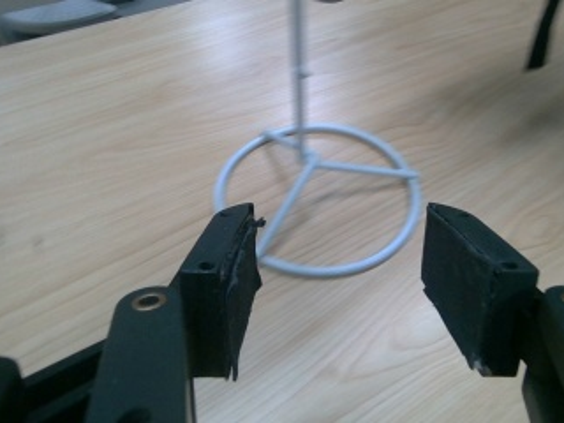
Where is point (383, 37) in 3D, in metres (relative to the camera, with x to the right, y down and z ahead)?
(0.110, -0.188, 0.407)

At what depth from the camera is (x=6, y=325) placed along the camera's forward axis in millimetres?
211

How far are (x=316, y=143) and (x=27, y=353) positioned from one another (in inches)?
8.73

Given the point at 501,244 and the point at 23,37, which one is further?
the point at 23,37

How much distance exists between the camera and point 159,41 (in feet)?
1.37

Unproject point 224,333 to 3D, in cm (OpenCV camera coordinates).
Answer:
(-1.1, 2.3, 7.4)

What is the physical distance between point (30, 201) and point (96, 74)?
165 mm

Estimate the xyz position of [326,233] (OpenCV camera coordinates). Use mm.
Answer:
(28, 14, 239)

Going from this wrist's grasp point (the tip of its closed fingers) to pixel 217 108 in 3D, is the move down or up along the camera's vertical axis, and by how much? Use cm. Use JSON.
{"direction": "up", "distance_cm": 9.1}

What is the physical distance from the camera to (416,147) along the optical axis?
0.949 ft

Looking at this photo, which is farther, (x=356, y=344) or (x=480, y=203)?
(x=480, y=203)

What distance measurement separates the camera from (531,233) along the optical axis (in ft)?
0.76

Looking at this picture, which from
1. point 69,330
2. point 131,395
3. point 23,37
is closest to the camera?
point 131,395

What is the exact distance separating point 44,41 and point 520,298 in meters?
0.51

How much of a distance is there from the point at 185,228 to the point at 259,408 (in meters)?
0.12

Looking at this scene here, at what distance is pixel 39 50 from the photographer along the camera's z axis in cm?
41.5

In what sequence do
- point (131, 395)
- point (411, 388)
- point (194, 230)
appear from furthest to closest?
point (194, 230) → point (411, 388) → point (131, 395)

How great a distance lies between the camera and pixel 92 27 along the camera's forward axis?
446 millimetres

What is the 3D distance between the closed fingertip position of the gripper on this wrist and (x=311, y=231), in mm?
131

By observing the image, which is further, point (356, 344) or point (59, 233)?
point (59, 233)

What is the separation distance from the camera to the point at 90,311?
0.21 metres

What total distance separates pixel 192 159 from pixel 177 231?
0.224 feet

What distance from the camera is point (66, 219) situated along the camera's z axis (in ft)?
0.85

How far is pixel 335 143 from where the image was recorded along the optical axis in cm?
29.5

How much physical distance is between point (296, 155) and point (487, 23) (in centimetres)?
31.1

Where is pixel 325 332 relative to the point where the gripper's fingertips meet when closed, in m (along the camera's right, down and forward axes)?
(0.007, 0.061, 0.088)

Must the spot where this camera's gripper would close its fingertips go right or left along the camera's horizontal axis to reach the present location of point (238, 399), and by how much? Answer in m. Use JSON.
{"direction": "left", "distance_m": 0.036}
